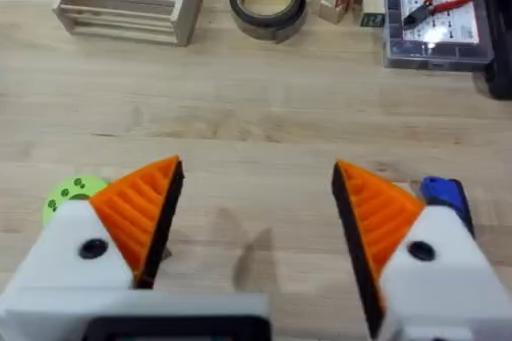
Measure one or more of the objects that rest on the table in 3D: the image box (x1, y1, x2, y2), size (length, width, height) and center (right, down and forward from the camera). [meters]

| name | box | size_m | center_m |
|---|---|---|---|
| small wooden block | [318, 0, 347, 24] | [0.039, 0.020, 0.026] | [0.109, -0.225, 0.530] |

